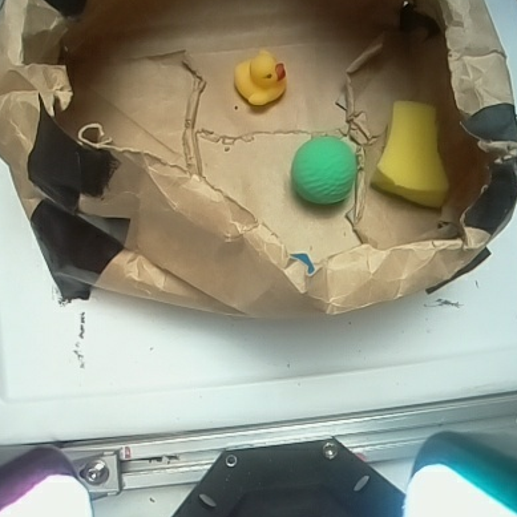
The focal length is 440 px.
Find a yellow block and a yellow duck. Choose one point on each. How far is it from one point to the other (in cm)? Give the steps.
Yellow block: at (410, 169), depth ≈ 26.0 cm
Yellow duck: at (259, 76), depth ≈ 27.3 cm
Gap in the image plane ≈ 11.0 cm
Depth gap = 27.3 − 26.0 = 1.3 cm
Straight-line distance = √(gap in the image plane² + depth gap²) = √(11.0² + 1.3²) = 11.1 cm
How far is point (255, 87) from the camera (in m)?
0.28
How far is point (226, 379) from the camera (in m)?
0.28
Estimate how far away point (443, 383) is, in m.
0.28
